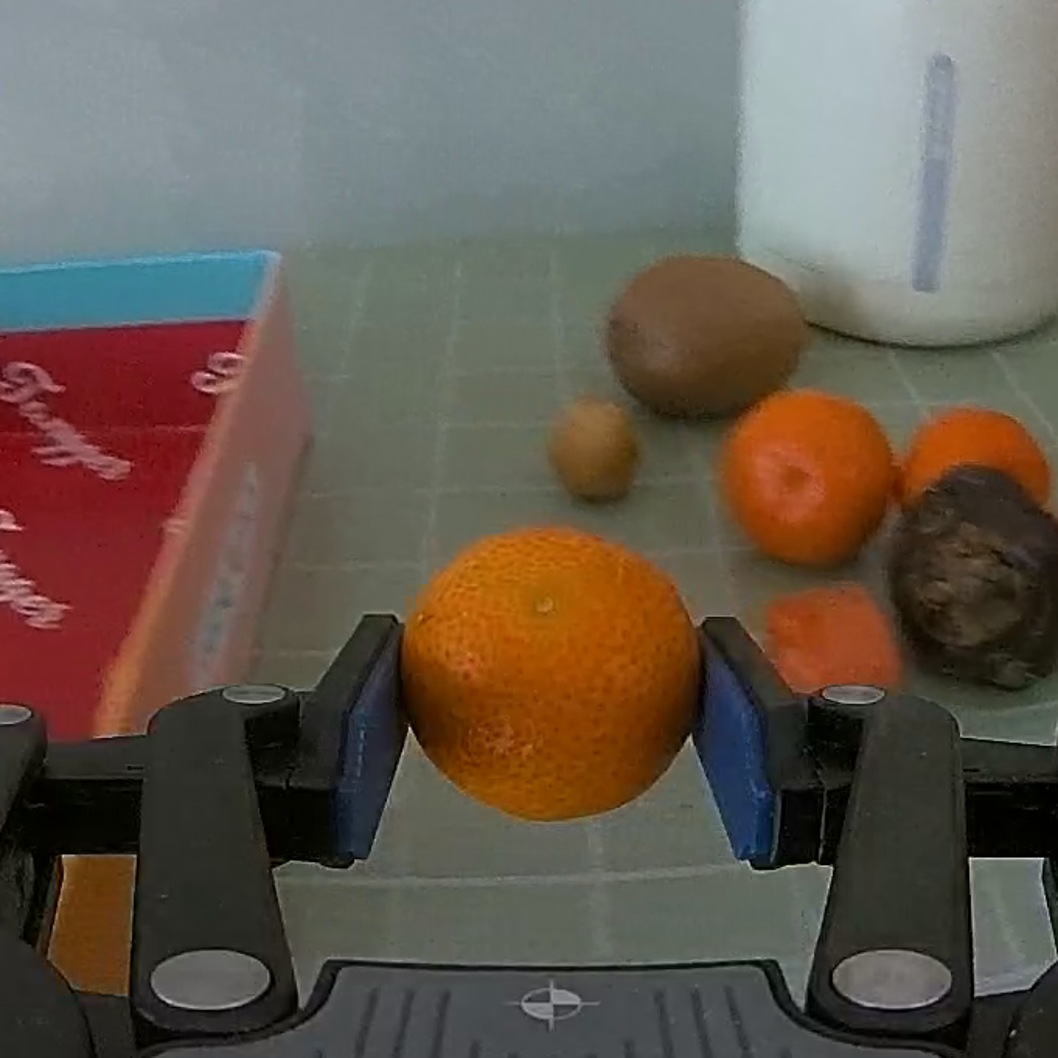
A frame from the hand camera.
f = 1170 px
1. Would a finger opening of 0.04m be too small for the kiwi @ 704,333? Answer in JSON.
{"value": true}
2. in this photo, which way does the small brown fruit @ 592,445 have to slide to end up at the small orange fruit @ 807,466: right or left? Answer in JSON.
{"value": "right"}
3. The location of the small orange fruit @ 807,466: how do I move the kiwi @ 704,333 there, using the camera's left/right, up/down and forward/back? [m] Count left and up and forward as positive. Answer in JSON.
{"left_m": -0.016, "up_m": -0.033, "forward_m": -0.062}
